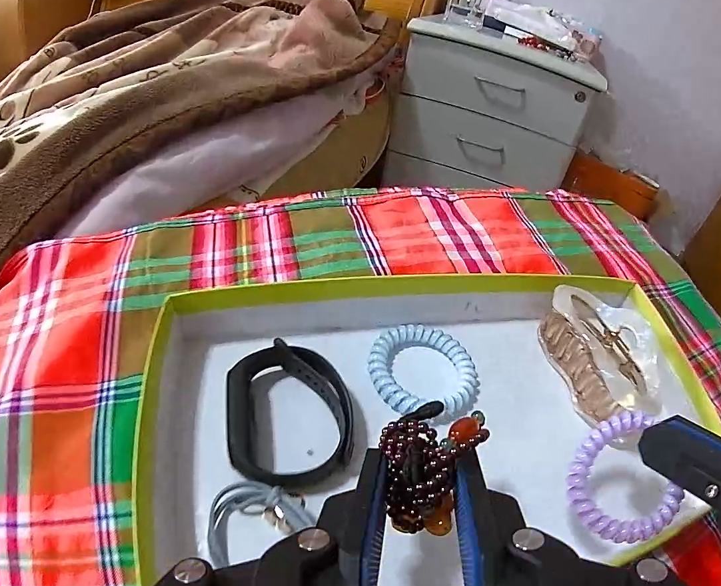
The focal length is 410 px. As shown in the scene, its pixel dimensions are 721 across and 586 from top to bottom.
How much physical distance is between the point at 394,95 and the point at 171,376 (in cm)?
79.1

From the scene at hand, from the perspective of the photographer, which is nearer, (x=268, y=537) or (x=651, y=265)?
(x=268, y=537)

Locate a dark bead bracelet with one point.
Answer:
(414,469)

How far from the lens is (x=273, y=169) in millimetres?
559

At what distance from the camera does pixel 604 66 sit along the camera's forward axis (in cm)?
91.6

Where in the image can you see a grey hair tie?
(246, 505)

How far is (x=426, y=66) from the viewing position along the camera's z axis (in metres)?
0.73

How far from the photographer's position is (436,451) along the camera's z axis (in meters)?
0.11

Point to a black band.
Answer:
[285, 410]

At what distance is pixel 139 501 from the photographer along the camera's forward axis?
0.12 m

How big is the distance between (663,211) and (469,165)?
66.8 cm

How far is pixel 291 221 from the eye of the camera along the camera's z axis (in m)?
0.27

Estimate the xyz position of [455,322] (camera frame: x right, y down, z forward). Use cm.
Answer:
(5.2, 1.6, 22.3)

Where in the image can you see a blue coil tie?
[422,373]

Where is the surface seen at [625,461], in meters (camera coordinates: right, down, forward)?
(0.137, 0.085, 0.167)

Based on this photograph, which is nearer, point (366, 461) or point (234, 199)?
point (366, 461)

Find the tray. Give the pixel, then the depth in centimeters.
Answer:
(155, 375), 15.7 centimeters

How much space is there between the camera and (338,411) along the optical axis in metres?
0.17

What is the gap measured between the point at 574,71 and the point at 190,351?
80.4 centimetres

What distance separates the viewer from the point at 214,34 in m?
0.76

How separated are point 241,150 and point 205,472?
0.41m

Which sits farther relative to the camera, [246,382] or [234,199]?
[234,199]
